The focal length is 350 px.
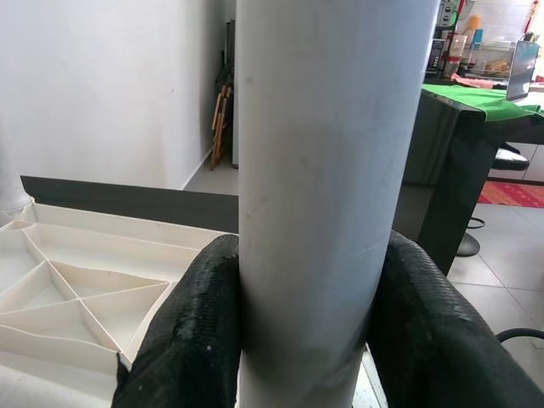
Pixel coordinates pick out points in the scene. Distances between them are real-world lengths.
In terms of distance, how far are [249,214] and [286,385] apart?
40 mm

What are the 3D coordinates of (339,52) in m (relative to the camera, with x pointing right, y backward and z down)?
(0.010, -0.051, -0.022)

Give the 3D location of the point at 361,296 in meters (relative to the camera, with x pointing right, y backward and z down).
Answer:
(0.017, -0.067, 0.018)

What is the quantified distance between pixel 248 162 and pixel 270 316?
0.031 metres

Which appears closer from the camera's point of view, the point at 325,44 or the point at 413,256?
the point at 325,44

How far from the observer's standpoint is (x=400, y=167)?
0.201 feet

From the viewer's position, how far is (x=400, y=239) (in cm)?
7.8

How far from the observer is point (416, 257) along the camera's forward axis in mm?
72

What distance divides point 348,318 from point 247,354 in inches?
1.01

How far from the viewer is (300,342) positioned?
0.228 feet

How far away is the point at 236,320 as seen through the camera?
72mm

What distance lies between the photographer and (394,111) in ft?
0.182

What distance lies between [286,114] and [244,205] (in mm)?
20

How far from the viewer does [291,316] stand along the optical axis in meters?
0.067

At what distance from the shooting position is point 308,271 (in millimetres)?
62

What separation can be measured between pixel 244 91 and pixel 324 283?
37 millimetres

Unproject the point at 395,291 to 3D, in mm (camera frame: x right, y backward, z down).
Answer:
(24, -68, 17)

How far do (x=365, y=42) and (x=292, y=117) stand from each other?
0.015 meters

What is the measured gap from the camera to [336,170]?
0.056 meters
